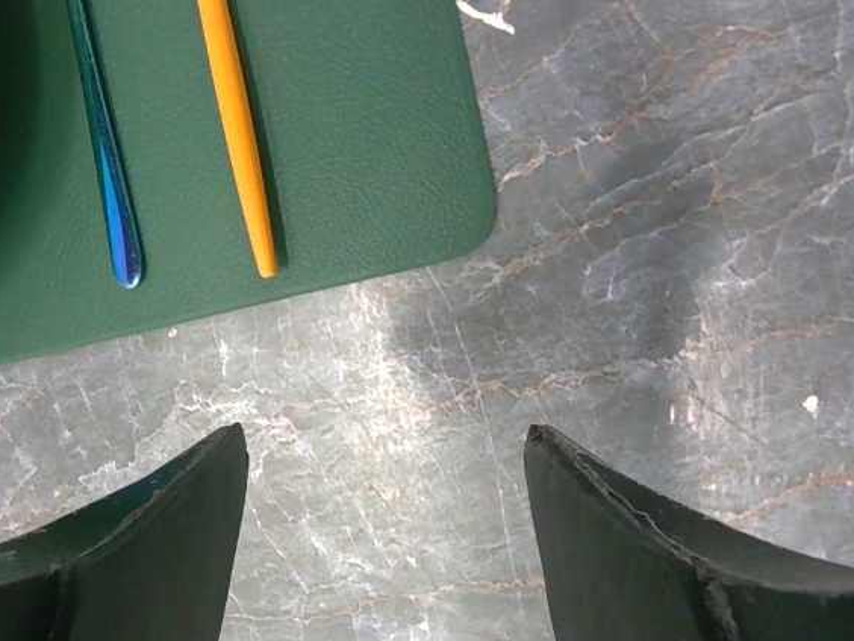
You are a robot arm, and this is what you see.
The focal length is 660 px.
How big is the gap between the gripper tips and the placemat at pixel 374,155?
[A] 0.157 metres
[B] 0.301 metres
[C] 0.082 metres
C
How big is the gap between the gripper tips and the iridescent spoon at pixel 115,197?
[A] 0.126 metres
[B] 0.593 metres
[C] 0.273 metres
A
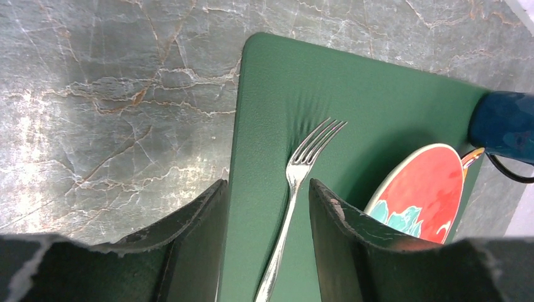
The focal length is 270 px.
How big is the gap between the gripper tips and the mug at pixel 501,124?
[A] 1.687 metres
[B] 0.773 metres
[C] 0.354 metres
C
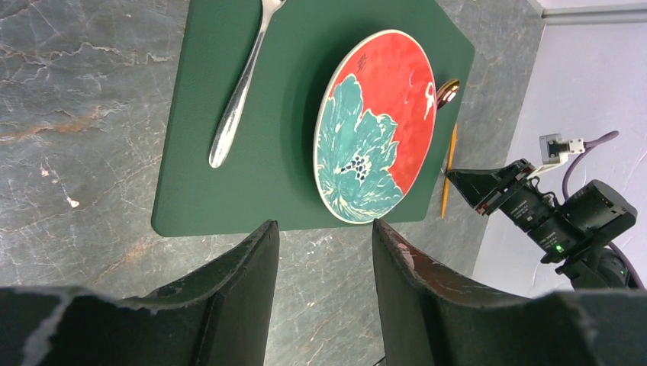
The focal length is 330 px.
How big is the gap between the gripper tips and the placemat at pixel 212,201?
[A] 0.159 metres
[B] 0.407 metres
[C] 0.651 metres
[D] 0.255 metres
A
